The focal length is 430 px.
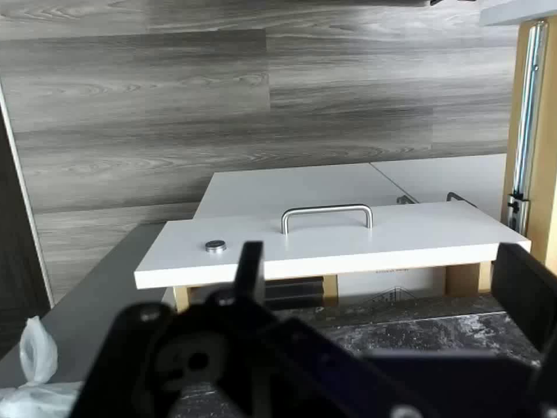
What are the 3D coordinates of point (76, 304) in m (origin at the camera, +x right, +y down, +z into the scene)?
(-0.362, 0.172, 0.784)

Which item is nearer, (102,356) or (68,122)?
(102,356)

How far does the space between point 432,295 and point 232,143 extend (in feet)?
2.649

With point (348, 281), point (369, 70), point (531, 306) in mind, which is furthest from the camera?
point (369, 70)

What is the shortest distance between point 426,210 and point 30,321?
1.928 feet

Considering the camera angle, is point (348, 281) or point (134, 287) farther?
point (134, 287)

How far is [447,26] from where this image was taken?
45.09 inches

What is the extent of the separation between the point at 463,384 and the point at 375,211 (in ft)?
1.623

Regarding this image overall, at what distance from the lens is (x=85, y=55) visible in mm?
1160

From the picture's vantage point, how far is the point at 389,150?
1.252 m

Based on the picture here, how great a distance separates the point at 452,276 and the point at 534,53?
0.920 feet

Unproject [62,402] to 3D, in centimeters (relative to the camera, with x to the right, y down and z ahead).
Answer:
(-26.4, 23.6, 53.2)

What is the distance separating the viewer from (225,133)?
122.6 cm

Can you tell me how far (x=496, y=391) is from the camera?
0.273 feet

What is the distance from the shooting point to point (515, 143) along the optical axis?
1.681ft

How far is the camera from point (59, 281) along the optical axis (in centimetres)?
136.3

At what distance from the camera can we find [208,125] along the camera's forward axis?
1218 mm

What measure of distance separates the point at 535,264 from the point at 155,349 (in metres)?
0.115

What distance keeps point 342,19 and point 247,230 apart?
2.729ft

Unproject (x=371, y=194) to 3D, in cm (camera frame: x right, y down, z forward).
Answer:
(19.0, -3.0, 85.8)

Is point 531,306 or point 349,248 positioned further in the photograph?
point 349,248

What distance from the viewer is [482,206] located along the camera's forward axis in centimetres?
72.8

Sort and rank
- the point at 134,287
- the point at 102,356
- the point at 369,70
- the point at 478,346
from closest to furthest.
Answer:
1. the point at 102,356
2. the point at 478,346
3. the point at 134,287
4. the point at 369,70
